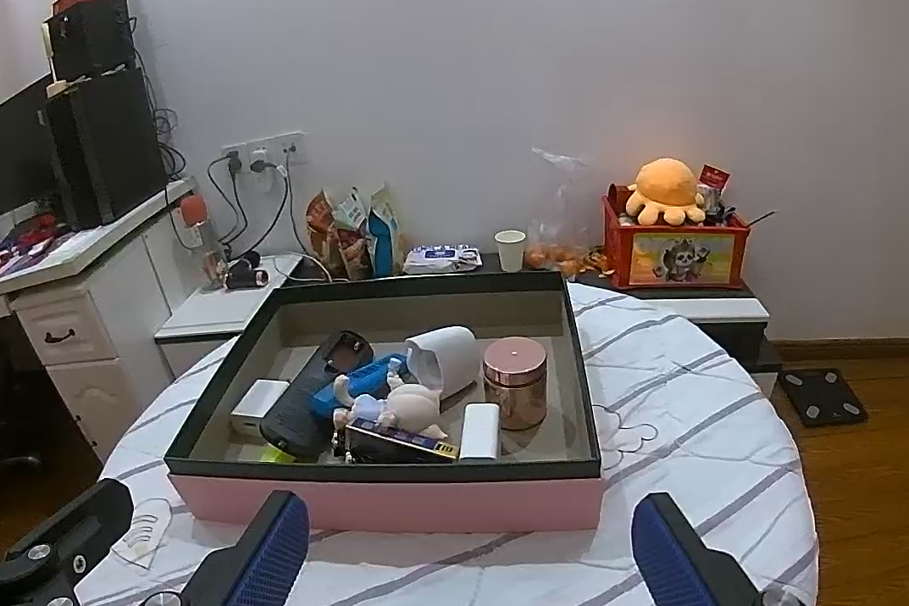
i wonder if the rose-gold jar is wider than 20 mm
Return JSON.
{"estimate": true}
Okay, and how long is the rose-gold jar in mm? Return JSON.
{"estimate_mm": 68}
The rose-gold jar or the orange plush, farther from camera? Return JSON.
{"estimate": "orange plush"}
what is distance between the rose-gold jar @ (517, 360) and the orange plush @ (667, 184)
Answer in mm. Return JSON.
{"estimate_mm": 917}
